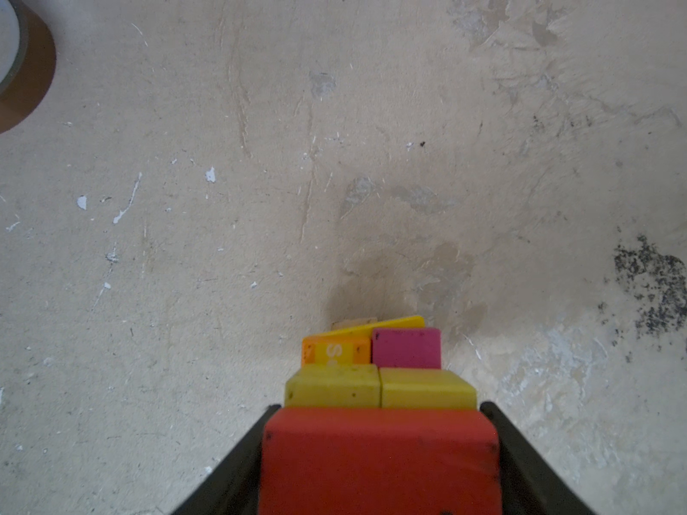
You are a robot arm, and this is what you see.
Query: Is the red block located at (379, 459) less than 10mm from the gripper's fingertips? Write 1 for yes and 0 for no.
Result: 0
